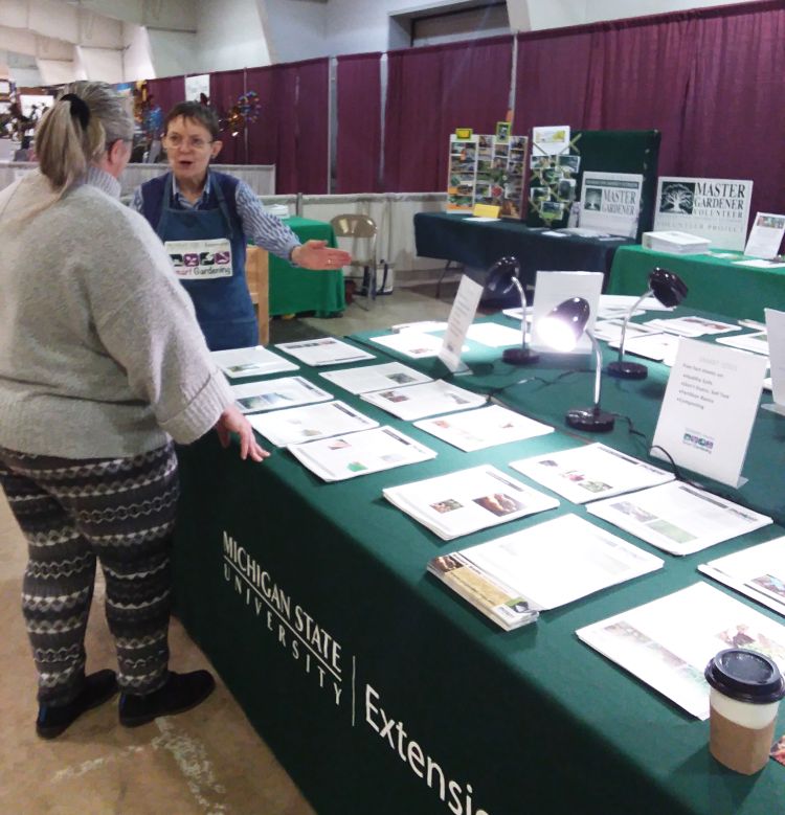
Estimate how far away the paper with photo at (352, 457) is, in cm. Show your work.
Endpoints: (288, 449), (435, 456)
Actual span: about 29.2 cm
Span in the image = sqrt((435 - 288)^2 + (456 - 449)^2) = 147 px
Focal length: about 750 px
Distance = focal length * actual span / span in the image = 750 * 29.2 / 147 = 149.0 cm
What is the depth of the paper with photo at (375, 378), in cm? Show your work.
Endpoints: (320, 374), (431, 380)
Actual span: about 29.6 cm
Span in the image = sqrt((431 - 320)^2 + (380 - 374)^2) = 111 px
Distance = focal length * actual span / span in the image = 750 * 29.6 / 111 = 200.0 cm
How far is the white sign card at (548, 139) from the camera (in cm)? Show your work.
Endpoints: (531, 141), (570, 141)
Actual span: about 26.2 cm
Span in the image = 570 - 531 = 39 px
Distance = focal length * actual span / span in the image = 750 * 26.2 / 39 = 503.8 cm
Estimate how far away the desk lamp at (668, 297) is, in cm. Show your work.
Endpoints: (672, 272), (619, 378)
Actual span: about 28.9 cm
Span in the image = sqrt((672 - 619)^2 + (378 - 272)^2) = 119 px
Distance = focal length * actual span / span in the image = 750 * 28.9 / 119 = 182.1 cm
